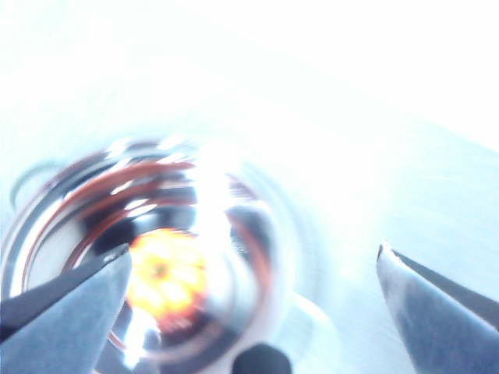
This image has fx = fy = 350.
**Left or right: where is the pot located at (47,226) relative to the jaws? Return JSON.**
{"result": "left"}

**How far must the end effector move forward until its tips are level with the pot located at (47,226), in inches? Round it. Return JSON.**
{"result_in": 6}

